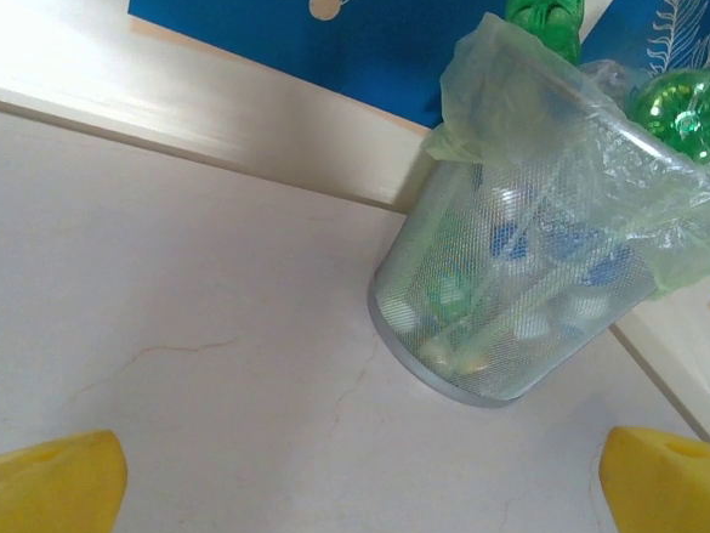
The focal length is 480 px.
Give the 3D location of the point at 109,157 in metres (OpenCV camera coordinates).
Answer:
(-0.265, -0.118, 0.514)

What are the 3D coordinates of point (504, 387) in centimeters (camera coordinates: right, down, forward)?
(14.5, 11.8, 46.2)

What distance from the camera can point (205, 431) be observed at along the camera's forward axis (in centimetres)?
32.6

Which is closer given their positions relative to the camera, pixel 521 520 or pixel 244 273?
pixel 521 520

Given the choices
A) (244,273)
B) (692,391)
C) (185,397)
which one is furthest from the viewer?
(692,391)

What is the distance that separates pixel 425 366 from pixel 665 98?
0.287m

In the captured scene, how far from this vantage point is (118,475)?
9.3 cm

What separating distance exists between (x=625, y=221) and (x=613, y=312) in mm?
102

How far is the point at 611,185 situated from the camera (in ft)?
1.040

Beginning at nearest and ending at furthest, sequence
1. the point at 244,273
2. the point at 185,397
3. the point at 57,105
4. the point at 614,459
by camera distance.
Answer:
the point at 614,459
the point at 185,397
the point at 244,273
the point at 57,105

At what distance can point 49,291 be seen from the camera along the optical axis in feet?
1.159

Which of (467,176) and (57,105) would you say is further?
(57,105)

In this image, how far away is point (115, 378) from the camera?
12.83 inches

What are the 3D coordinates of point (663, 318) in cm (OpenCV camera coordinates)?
(50.4, 8.6, 77.3)

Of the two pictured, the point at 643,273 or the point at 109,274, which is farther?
the point at 109,274

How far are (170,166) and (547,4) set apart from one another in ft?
1.363

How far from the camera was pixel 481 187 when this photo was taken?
388 millimetres

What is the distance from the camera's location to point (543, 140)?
0.334 metres

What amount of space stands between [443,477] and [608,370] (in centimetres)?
39.0

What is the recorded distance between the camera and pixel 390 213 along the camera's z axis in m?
0.717

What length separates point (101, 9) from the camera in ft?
1.581

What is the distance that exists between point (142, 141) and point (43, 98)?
107 mm

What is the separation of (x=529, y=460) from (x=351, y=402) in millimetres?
189
